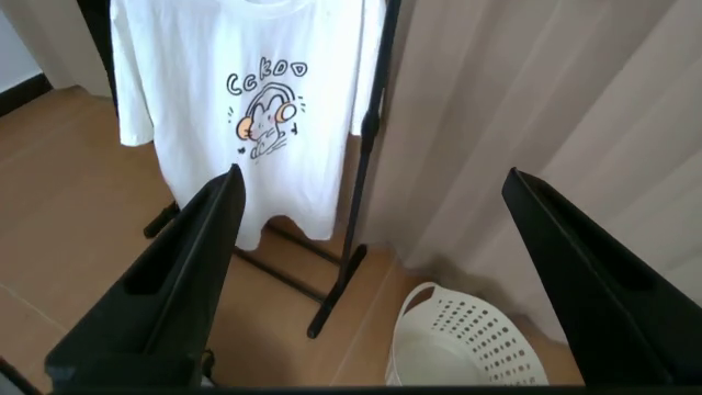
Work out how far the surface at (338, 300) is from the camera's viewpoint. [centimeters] Roughly 128.6cm.
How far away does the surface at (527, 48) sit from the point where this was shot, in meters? It's roughly 0.643m from the lens.
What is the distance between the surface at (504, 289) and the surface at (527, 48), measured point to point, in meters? The distance is about 0.870m.
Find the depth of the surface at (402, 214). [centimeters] That's 123.7cm.
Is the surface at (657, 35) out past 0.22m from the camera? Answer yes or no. yes
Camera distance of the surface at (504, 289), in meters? The depth is 1.247m.
